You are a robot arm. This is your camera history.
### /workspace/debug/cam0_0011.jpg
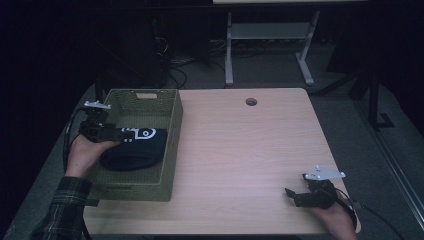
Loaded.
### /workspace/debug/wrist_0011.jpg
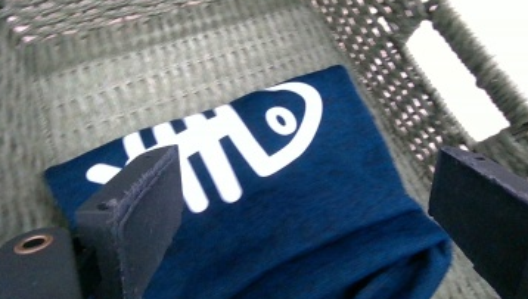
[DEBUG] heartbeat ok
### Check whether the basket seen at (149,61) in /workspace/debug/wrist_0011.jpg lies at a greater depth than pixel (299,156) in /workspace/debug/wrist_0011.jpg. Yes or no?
Yes

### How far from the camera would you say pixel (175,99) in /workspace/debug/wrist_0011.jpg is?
266 mm

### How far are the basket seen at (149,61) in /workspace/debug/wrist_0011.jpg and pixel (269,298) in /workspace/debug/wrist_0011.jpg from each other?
211 mm

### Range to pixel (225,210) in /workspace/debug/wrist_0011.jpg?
222 mm

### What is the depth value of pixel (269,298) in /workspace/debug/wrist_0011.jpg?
194 mm

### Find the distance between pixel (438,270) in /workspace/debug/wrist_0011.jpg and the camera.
204 mm

